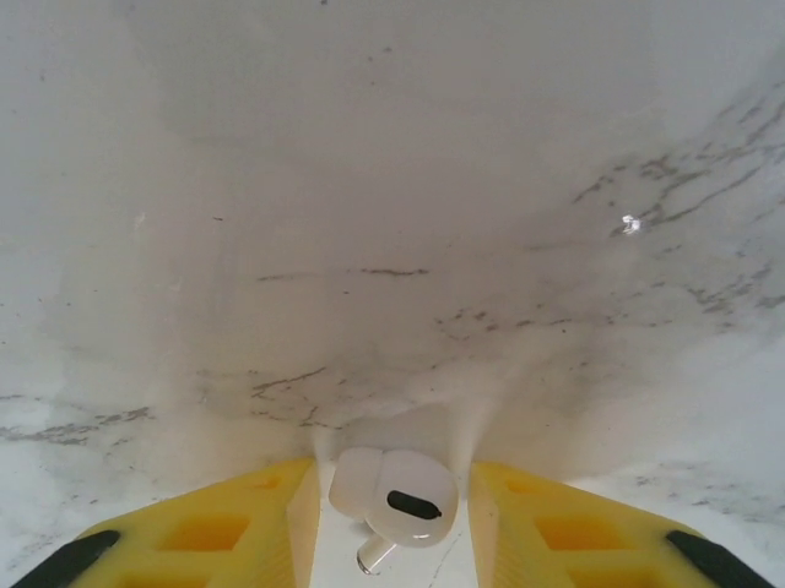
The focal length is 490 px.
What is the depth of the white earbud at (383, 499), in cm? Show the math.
Actual span ≈ 2.0 cm
Opposite edges: (348, 516), (448, 471)
Apparent span = sqrt((448 - 348)^2 + (516 - 471)^2) = 110 px
Depth = focal length * actual span / apparent span = 490 * 2.0 / 110 = 8.9 cm
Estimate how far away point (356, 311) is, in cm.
7.5
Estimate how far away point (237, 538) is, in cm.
7.1
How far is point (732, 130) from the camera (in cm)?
6.3
